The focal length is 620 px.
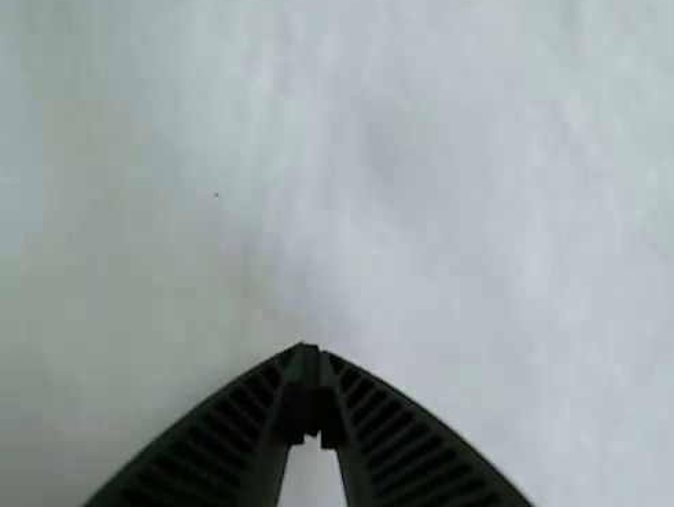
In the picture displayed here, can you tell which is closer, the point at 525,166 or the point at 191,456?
the point at 191,456

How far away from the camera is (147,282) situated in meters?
0.152

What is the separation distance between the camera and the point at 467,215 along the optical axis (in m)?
0.136

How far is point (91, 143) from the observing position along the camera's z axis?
154 millimetres

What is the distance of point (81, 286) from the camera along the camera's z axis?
0.510 feet

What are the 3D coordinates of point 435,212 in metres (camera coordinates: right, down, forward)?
(0.022, -0.009, 0.137)

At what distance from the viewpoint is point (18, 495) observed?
0.160m

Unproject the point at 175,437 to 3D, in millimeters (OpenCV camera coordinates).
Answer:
(-26, 29, 99)

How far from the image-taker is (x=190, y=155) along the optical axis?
0.489ft

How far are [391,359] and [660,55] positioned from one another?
8.5 centimetres

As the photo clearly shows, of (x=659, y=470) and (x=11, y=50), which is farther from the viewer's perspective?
(x=11, y=50)

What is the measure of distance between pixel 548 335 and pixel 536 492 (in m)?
0.034

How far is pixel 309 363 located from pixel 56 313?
0.238 ft

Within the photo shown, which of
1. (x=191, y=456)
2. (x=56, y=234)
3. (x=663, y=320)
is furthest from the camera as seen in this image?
(x=56, y=234)

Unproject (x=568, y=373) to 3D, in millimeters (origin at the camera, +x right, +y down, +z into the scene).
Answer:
(50, 26, 132)

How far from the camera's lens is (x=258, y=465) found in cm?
9.6

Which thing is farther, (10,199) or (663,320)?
(10,199)

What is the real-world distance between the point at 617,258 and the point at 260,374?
0.078 m

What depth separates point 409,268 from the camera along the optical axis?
0.455 feet

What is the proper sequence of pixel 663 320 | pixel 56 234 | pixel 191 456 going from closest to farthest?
pixel 191 456 < pixel 663 320 < pixel 56 234

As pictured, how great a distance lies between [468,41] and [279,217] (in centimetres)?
5.7

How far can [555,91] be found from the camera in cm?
13.2

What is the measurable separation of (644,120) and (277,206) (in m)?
0.081
